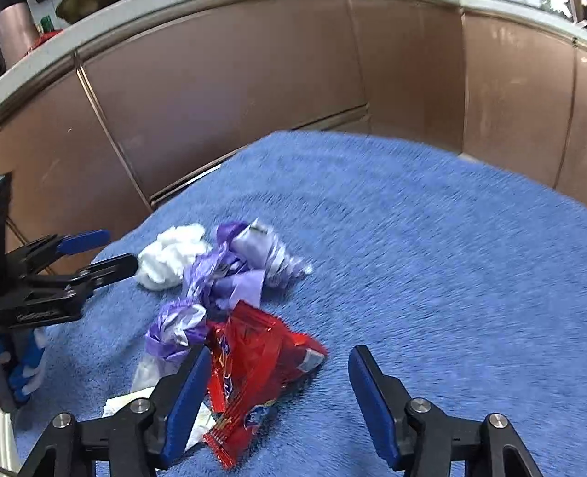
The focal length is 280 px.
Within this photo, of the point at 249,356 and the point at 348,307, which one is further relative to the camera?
the point at 348,307

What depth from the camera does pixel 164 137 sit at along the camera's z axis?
1.495ft

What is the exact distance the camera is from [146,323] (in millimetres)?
225

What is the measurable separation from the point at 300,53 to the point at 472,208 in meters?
0.47

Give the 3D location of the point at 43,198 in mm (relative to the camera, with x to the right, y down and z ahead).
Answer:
(-443, -93, 356)

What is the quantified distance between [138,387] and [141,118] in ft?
1.45

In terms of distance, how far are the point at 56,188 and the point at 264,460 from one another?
0.52m

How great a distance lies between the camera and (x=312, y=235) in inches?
10.42

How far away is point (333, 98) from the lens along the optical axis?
2.008 ft

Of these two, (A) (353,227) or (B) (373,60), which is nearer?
(A) (353,227)

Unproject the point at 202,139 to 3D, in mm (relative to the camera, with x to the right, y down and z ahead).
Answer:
(-169, -194, 499)

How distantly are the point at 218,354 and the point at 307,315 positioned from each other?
3.30 inches

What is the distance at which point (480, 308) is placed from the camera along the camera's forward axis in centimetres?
17.1

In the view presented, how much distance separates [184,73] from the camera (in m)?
0.41

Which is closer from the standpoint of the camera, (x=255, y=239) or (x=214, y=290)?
(x=214, y=290)

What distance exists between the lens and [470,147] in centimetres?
101.4

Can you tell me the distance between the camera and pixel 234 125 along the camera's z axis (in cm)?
52.2

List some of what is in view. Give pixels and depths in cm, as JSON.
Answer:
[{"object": "red snack packet", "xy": [257, 372], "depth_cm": 12.0}]
